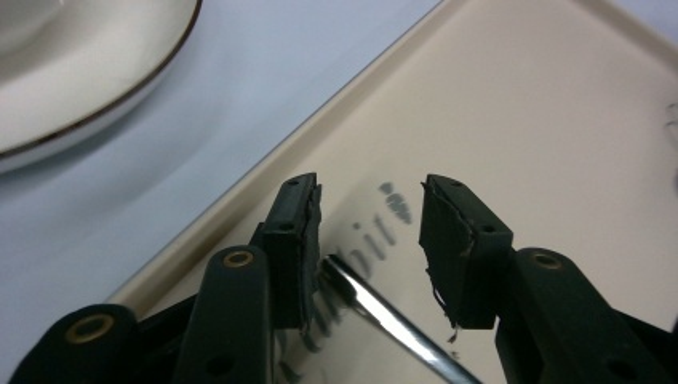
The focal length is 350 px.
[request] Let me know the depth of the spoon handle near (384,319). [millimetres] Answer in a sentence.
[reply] The estimated depth of the spoon handle near (384,319) from the camera is 124 mm.
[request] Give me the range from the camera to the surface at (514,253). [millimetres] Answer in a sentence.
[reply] The depth of the surface at (514,253) is 72 mm.
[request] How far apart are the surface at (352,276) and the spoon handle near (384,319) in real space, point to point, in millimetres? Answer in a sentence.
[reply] Taking depth into account, the surface at (352,276) and the spoon handle near (384,319) are 19 mm apart.
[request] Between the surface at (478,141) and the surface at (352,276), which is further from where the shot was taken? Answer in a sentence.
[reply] Between the surface at (478,141) and the surface at (352,276), the one that lies farther from the camera is the surface at (478,141).
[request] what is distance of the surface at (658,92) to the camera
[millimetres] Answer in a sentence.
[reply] As far as I can tell, the surface at (658,92) is 242 mm from the camera.
